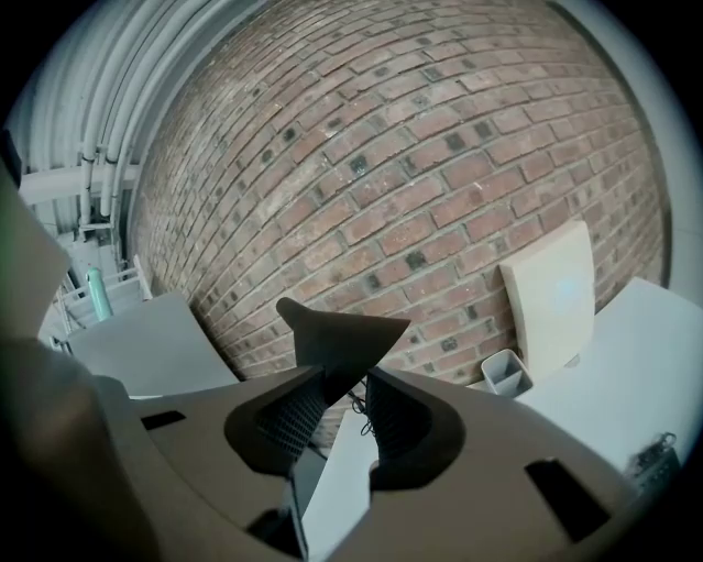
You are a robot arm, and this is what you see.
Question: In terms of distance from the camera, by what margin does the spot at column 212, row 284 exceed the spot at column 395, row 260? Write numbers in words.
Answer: One hundred seventy millimetres.

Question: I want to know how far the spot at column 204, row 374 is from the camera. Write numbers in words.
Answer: Four hundred fifty-three millimetres.

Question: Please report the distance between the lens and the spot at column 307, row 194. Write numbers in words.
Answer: Three hundred fifty millimetres.

